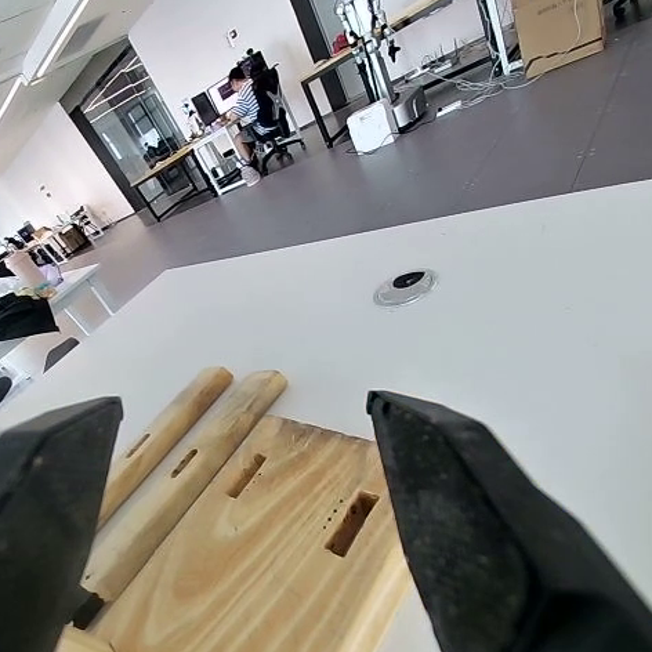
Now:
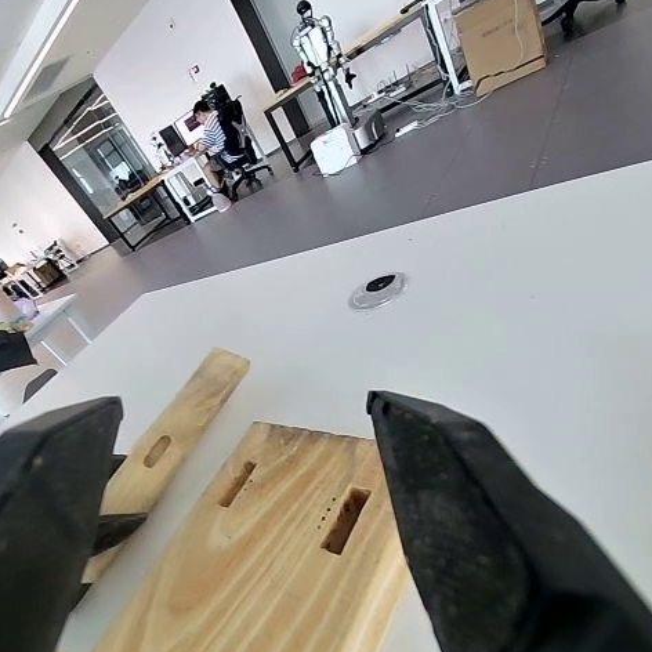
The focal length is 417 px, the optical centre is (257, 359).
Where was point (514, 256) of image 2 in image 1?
[552, 263]
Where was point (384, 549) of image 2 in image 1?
[388, 555]
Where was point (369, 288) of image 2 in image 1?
[396, 283]
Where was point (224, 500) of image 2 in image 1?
[232, 491]
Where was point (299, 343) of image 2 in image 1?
[318, 335]
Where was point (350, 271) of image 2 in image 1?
[377, 264]
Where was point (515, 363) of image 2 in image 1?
[542, 379]
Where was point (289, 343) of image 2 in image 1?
[309, 334]
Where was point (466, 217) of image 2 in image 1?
[504, 216]
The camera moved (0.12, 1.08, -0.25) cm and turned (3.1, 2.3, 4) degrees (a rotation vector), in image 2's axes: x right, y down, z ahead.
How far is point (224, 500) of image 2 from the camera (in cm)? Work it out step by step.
Match in image 1: (232, 491)
Lens distortion: small
Without the rotation = (232, 491) rotated by (-3.1, -2.3, -4) degrees = (225, 519)
Disparity in y = 519 - 500 = 19 px
Pixels from centre = 519 - 359 = 160 px
Depth = (focal length * move down - pixels from centre * move ahead) / disparity = (417 * 1.08 - 160 * (-0.25)) / 19 = (450.36 - (-40)) / 19 = 490.36 / 19 = 25.8 cm
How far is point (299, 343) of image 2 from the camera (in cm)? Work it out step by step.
Match in image 1: (318, 335)
Lens distortion: small
Without the rotation = (318, 335) rotated by (-3.1, -2.3, -4) degrees = (300, 354)
Disparity in y = 354 - 343 = 11 px
Pixels from centre = 354 - 359 = -5 px
Depth = (focal length * move down - pixels from centre * move ahead) / disparity = (417 * 1.08 - (-5) * (-0.25)) / 11 = (450.36 - 1.25) / 11 = 449.11 / 11 = 40.8 cm
